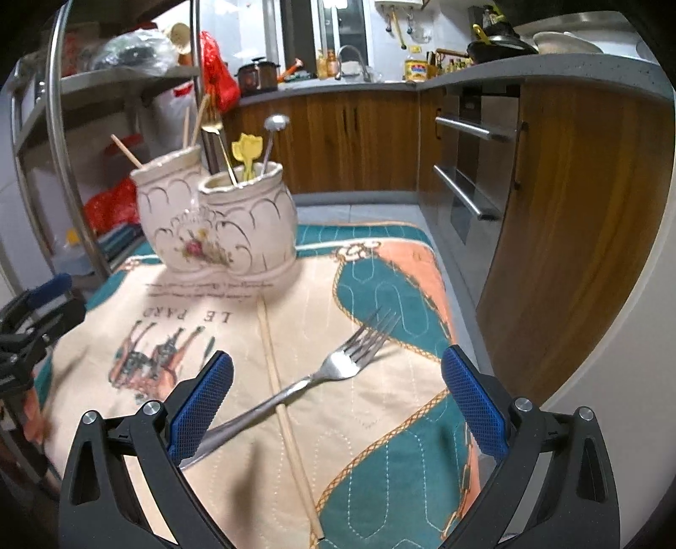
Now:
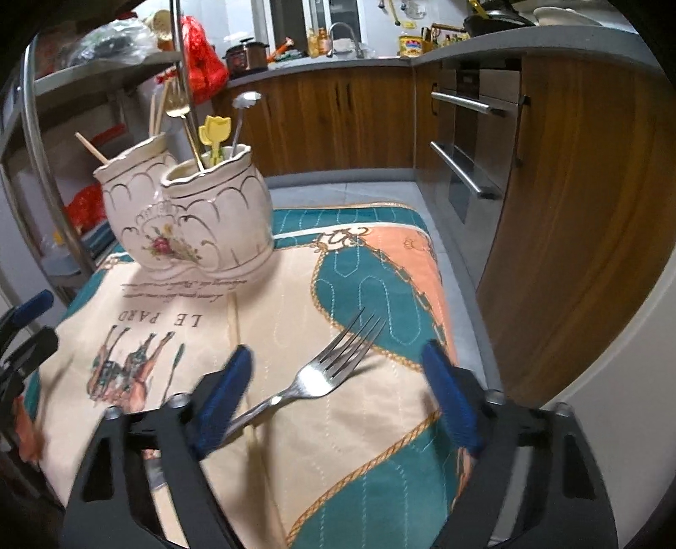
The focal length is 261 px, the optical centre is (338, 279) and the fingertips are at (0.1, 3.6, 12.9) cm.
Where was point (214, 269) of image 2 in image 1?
[243, 272]
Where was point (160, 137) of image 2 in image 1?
[197, 149]
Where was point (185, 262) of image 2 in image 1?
[214, 265]
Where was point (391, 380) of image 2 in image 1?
[405, 365]
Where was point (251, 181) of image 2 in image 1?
[283, 196]
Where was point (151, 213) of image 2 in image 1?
[187, 217]
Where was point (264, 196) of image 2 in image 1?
[292, 210]
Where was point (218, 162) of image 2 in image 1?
[252, 177]
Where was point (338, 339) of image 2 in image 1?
[358, 332]
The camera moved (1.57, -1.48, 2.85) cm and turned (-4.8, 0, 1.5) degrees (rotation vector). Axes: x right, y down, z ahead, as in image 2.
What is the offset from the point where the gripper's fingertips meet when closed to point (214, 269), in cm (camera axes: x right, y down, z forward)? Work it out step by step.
In image 1: (243, 272)
Lens distortion: too large to triangulate
Depth by eye ≈ 20.0 cm
Right of the camera ≈ -10.4 cm
Down from the camera ≈ -0.8 cm
From the fingertips = (right, down, depth) - fingertips = (-10.4, -0.8, 20.0) - (0.1, 3.6, 12.9) = (-10.5, -4.4, 7.1) cm
Is that point where the fingertips would close? no
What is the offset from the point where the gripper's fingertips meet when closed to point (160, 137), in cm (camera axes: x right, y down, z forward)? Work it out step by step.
In image 1: (197, 149)
Lens distortion: too large to triangulate
Depth by eye ≈ 16.1 cm
Right of the camera ≈ -15.4 cm
Down from the camera ≈ -12.2 cm
From the fingertips = (right, down, depth) - fingertips = (-15.4, -12.2, 16.1) - (0.1, 3.6, 12.9) = (-15.5, -15.8, 3.2) cm
Is that point where the fingertips would close? no
